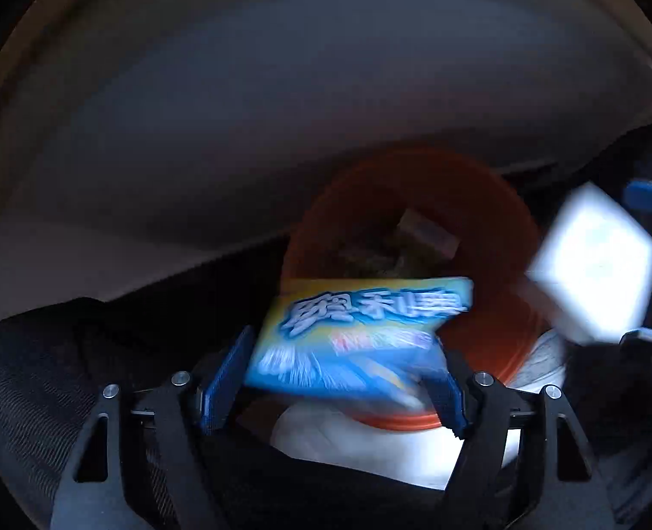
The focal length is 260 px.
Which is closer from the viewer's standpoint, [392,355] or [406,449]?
[392,355]

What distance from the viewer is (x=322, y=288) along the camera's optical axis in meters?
0.110

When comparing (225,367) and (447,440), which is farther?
(447,440)

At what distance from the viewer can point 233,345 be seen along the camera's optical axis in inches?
3.66

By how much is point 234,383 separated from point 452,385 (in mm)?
73

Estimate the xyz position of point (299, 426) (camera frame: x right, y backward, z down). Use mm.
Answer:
(-25, -204, 145)

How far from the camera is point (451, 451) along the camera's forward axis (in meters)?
0.163

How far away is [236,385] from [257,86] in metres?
0.118

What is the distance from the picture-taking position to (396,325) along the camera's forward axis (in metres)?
0.084

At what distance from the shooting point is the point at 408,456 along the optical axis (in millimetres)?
172

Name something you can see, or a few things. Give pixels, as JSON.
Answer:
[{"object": "orange bin", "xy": [494, 222]}, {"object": "white box", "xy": [593, 261]}]

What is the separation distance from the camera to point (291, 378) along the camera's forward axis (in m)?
0.083

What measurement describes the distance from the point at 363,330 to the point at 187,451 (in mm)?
67

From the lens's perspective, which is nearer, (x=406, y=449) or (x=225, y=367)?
(x=225, y=367)

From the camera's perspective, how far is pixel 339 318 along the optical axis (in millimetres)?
95

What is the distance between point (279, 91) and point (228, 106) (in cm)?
2.4

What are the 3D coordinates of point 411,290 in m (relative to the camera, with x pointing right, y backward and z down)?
(0.031, -0.093, 0.009)

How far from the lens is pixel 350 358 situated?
8.1cm
